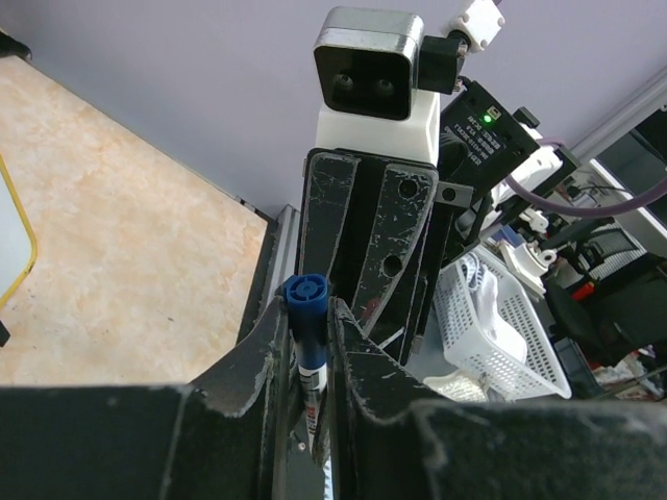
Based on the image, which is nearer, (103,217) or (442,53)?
(442,53)

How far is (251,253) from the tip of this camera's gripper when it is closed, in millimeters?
543

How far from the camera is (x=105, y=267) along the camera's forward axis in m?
0.489

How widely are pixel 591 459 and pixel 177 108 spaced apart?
0.782 meters

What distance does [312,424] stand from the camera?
0.171 metres

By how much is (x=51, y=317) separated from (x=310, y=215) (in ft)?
1.131

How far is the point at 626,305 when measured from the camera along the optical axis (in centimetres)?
350.6

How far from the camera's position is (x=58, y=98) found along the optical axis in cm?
60.7

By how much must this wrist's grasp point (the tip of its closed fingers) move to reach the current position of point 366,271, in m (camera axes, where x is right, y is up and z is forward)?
(0.022, 0.010, 0.040)

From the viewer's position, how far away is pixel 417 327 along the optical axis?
232 mm

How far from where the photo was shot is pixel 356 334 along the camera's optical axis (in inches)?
4.81

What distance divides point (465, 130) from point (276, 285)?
18.08 inches

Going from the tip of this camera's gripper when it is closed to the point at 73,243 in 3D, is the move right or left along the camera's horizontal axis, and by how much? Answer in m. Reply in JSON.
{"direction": "left", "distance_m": 0.279}

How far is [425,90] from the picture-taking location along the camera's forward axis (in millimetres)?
199

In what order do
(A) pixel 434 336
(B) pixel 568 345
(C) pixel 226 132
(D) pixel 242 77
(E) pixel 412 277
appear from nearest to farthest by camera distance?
(E) pixel 412 277, (D) pixel 242 77, (C) pixel 226 132, (A) pixel 434 336, (B) pixel 568 345

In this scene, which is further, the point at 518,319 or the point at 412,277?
the point at 518,319

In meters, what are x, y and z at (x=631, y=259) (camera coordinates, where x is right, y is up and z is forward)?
(2.651, -0.089, 4.141)

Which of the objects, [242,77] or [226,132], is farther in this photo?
[226,132]

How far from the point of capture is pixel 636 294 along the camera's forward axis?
350.7cm

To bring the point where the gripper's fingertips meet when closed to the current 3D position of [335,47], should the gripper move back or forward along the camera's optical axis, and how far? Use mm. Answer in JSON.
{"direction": "forward", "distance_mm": 31}

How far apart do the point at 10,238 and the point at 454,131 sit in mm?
370

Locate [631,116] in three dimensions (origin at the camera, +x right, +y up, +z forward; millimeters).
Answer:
(449, 203, 701)

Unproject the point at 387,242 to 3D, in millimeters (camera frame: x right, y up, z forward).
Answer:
(22, 3, 192)

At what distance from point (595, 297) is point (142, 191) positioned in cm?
407.4

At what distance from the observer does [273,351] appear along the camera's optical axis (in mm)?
113

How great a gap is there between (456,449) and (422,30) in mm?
180

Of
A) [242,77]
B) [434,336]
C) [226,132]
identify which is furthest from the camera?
[434,336]
